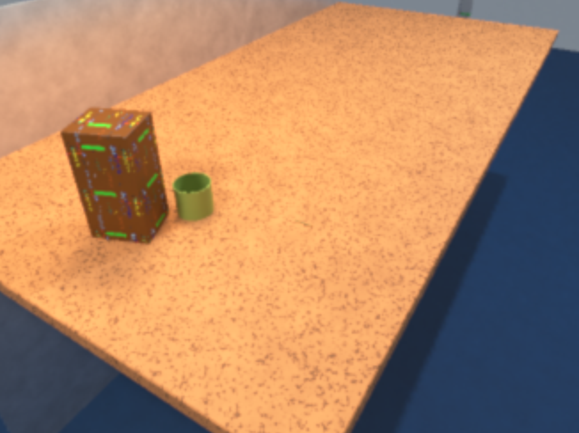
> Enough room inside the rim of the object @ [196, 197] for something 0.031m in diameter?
Yep.
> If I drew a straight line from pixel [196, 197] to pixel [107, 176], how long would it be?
Roughly 0.161m.
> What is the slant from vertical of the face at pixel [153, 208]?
Roughly 0 deg.
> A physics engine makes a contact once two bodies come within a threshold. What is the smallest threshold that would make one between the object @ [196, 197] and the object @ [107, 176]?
Roughly 0.013m.
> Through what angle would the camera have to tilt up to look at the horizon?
Roughly 38 deg.
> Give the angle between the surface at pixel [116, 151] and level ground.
Roughly 90 deg.
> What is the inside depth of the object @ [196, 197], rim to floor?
Roughly 0.056m.
